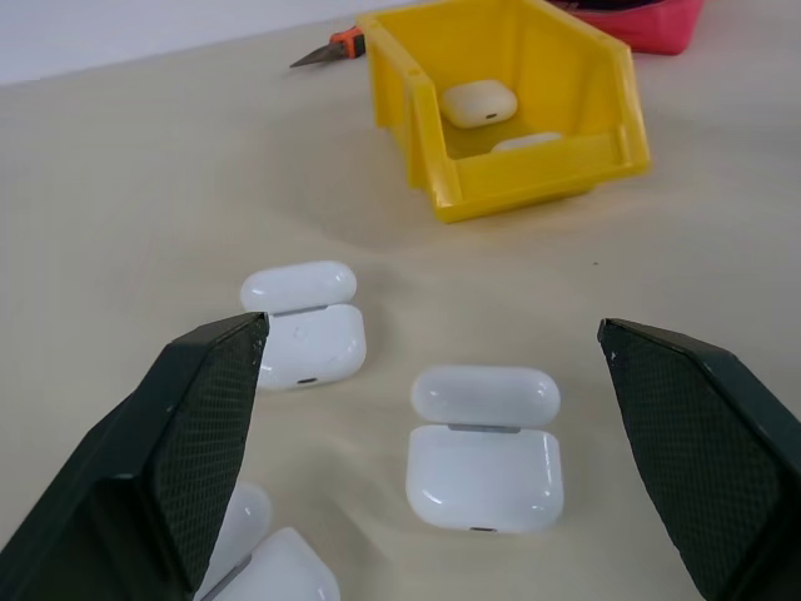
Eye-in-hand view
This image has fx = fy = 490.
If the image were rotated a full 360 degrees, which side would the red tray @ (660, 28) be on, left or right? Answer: right
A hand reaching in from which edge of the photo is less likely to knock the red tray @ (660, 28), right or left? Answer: left
